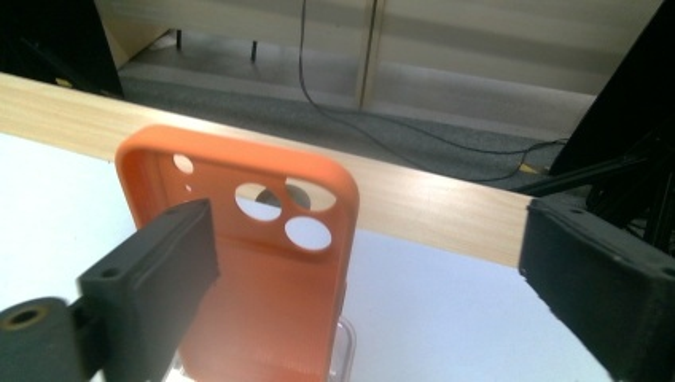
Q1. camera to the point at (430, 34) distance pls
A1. around 1.215 meters

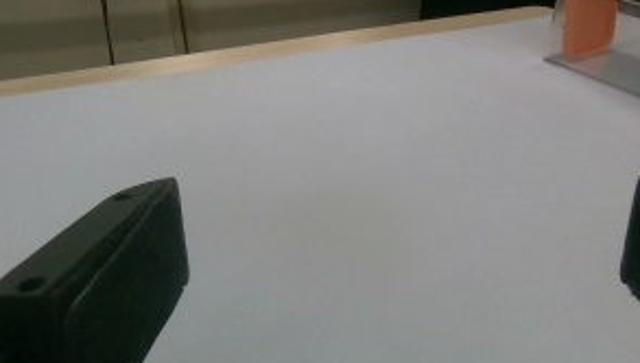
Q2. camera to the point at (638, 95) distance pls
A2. around 0.379 meters

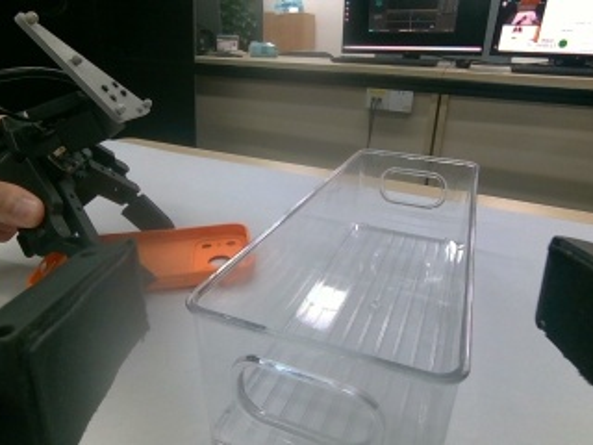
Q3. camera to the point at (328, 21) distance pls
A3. around 2.449 meters

